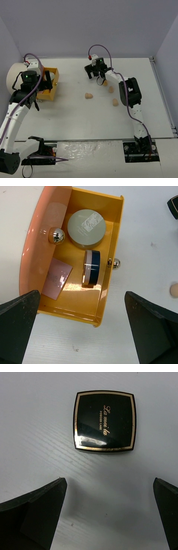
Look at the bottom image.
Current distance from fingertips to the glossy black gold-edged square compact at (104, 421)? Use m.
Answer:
0.06
